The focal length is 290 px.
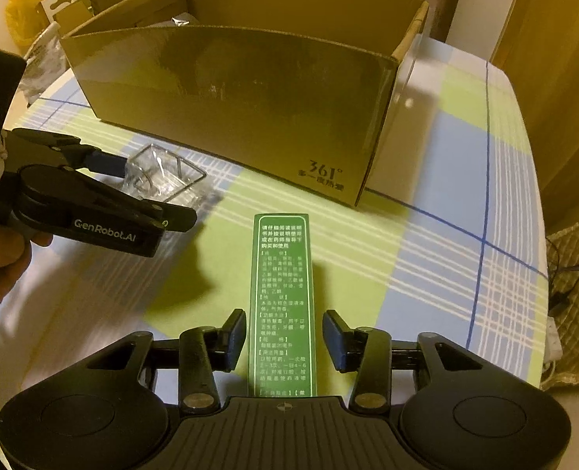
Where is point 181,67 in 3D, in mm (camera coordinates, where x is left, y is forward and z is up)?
(75, 173, 120)

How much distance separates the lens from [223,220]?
22.2 centimetres

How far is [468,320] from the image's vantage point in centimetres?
18.2

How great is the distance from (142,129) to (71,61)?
0.13 m

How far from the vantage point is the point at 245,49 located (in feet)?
0.47

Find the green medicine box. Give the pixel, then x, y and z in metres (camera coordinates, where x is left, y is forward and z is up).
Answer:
[282, 300], at (0.003, 0.107, -0.024)

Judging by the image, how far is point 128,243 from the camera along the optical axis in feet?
0.45

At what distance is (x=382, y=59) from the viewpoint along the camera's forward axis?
0.385 feet

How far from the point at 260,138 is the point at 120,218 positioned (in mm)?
118

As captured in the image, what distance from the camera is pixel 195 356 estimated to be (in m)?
0.07

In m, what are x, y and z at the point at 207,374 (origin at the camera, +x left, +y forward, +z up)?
(0.021, 0.066, -0.035)

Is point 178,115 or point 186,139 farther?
point 186,139

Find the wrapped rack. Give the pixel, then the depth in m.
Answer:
(164,179), 0.215 m

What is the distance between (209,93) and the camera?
0.610ft

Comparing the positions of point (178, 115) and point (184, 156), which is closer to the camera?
point (178, 115)

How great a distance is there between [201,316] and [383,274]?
5.10 inches

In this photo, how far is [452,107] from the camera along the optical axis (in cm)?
30.7

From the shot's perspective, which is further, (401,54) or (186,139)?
(186,139)

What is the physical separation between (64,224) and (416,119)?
1.086 feet
